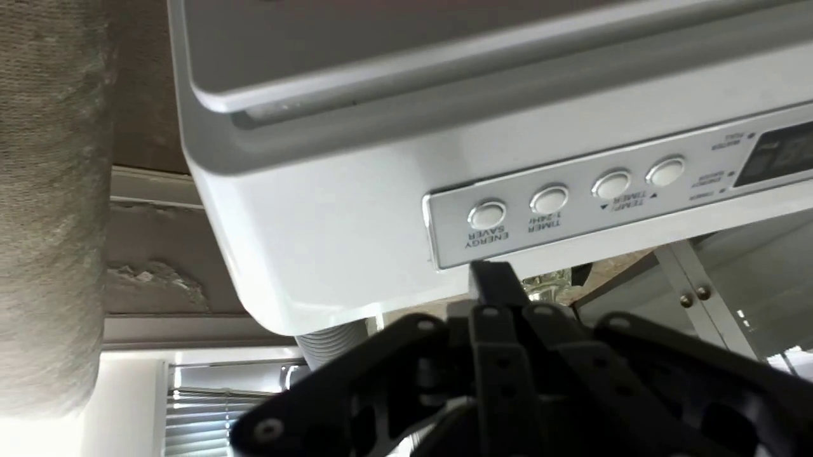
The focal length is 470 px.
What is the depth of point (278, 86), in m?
0.138
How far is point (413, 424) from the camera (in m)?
0.117
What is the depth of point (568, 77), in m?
0.155
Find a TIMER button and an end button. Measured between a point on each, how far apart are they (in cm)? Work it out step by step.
TIMER button: at (549, 200), depth ~ 18.3 cm
End button: at (488, 216), depth ~ 18.3 cm
Offset in the image plane ~ 2.5 cm
Depth offset = 18.3 - 18.3 = 0.0 cm
Distance = sqrt(offset in the image plane**2 + depth offset**2) = sqrt(2.5**2 + 0.0**2) = 2.5 cm
